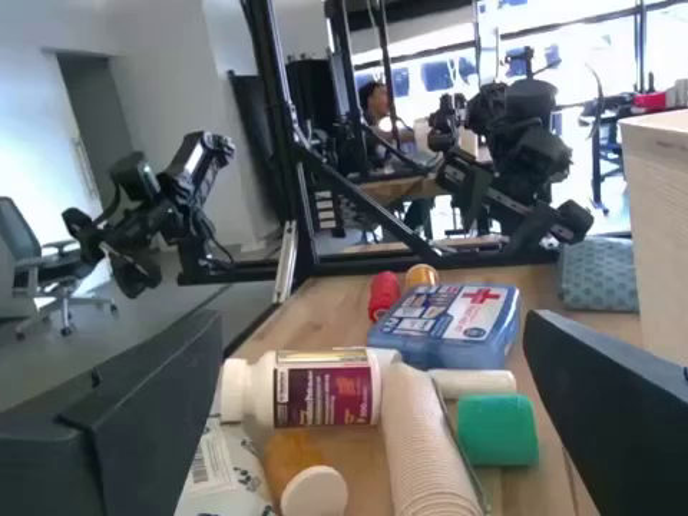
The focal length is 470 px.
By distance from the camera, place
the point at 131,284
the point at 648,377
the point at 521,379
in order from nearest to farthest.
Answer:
the point at 648,377, the point at 521,379, the point at 131,284

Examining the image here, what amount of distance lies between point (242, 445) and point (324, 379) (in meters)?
0.084

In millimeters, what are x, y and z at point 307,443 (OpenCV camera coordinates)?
(-29, 146, 365)

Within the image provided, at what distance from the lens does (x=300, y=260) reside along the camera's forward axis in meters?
0.857

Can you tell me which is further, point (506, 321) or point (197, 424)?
point (506, 321)

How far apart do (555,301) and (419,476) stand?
368 mm

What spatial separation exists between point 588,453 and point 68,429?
86 mm

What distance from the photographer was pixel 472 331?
17.98 inches

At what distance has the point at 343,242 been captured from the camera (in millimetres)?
941

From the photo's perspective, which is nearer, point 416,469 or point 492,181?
point 416,469

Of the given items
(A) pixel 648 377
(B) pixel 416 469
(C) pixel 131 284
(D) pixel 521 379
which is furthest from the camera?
(C) pixel 131 284

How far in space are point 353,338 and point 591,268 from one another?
305 millimetres

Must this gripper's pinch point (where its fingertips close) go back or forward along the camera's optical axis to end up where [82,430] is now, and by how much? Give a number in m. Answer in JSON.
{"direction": "back", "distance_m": 0.053}

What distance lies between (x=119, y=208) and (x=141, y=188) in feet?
0.185

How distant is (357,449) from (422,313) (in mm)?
179

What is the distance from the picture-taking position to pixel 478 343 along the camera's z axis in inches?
17.26

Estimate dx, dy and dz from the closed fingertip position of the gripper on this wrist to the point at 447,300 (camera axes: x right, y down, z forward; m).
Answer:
(0.109, 0.030, 0.425)

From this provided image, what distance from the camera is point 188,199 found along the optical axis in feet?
2.729

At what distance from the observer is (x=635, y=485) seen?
7.5 cm

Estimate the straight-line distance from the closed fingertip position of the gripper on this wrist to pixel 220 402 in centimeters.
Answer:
32.5

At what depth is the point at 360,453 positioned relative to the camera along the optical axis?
0.377 m

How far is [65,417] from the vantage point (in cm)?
5.8

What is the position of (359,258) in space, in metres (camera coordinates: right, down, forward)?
(0.028, 0.001, 0.875)

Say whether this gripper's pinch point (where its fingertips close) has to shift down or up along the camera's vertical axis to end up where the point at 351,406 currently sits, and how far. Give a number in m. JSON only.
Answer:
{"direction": "down", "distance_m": 0.103}

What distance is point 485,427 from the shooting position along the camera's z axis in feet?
1.107

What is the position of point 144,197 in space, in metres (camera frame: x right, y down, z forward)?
(-0.314, -0.096, 0.728)

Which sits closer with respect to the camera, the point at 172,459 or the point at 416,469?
the point at 172,459
